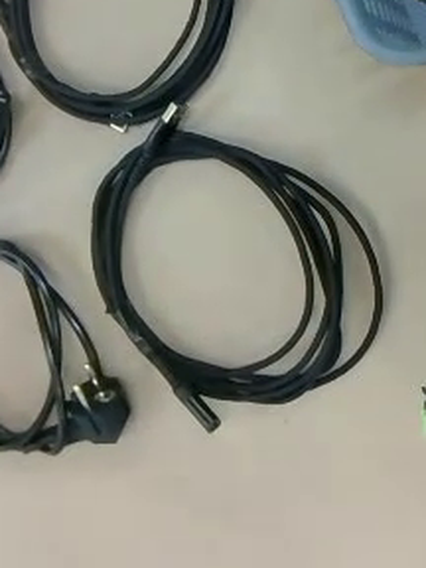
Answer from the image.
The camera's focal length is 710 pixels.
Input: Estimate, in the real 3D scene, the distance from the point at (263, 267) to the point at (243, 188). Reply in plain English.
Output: A string stretched from the point at (263, 267) to the point at (243, 188) would measure 0.047 meters.
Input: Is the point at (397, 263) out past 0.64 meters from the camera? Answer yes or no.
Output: no
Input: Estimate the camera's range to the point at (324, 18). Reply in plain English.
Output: From the viewpoint of this photo, the point at (324, 18) is 0.368 meters away.
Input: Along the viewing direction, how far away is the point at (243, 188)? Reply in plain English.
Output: From the viewpoint of this photo, the point at (243, 188) is 0.406 meters away.
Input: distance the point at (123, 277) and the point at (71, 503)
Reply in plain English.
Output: The straight-line distance between the point at (123, 277) and the point at (71, 503) is 0.182 meters.
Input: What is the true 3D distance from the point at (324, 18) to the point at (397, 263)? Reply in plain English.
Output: The estimated distance from the point at (397, 263) to the point at (324, 18) is 0.140 meters.
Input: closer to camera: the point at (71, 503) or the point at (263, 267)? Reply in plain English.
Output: Checking the point at (71, 503) against the point at (263, 267), the one with less depth is the point at (263, 267).
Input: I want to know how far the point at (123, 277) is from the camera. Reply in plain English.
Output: By my estimate, the point at (123, 277) is 0.450 meters from the camera.
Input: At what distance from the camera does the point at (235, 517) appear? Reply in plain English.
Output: The camera sees the point at (235, 517) at a depth of 0.449 meters.
